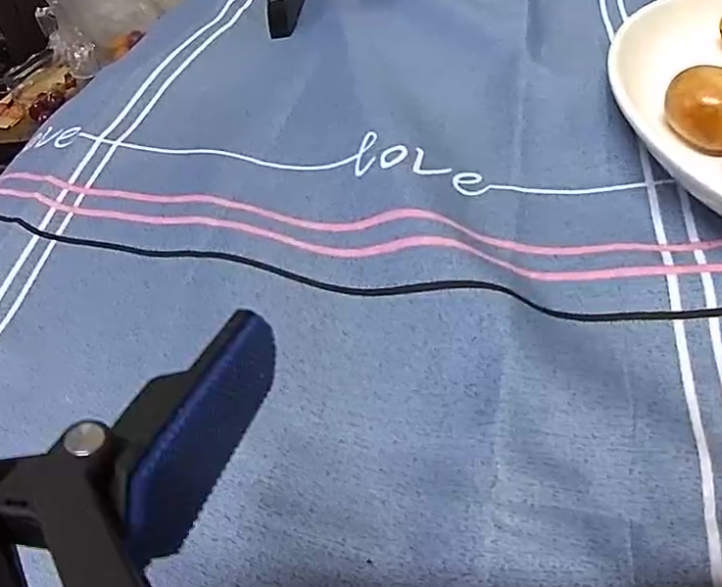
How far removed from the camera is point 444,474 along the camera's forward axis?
0.180m

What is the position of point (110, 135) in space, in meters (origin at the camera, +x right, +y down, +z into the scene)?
(-0.155, -0.084, 0.335)

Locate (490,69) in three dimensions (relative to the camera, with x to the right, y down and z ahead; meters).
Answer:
(0.072, -0.127, 0.319)

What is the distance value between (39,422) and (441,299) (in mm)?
172

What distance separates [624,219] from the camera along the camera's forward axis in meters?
0.233

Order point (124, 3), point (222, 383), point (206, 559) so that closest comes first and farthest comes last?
point (222, 383)
point (206, 559)
point (124, 3)

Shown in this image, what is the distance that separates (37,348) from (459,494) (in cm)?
18.8

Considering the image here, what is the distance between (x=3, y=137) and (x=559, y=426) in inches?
47.12

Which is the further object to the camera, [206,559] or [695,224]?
[695,224]

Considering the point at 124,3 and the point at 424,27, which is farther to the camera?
the point at 124,3

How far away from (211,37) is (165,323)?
0.262 meters

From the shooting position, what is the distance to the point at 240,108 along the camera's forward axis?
1.134 feet

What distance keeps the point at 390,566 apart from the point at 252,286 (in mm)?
124

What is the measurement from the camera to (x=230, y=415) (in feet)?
0.343

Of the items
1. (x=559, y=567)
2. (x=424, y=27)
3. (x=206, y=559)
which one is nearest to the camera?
(x=559, y=567)

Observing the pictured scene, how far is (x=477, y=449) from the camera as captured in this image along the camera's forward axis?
0.182m

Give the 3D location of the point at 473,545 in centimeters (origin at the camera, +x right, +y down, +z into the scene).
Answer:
(2.8, 7.4, 16.3)

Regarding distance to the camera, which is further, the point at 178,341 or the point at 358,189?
the point at 358,189

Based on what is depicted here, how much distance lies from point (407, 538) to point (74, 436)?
11.4 cm

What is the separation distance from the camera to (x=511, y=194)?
0.842ft

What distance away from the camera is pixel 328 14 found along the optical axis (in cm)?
41.0

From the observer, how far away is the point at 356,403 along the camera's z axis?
0.667 feet

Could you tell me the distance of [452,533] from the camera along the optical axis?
167 mm
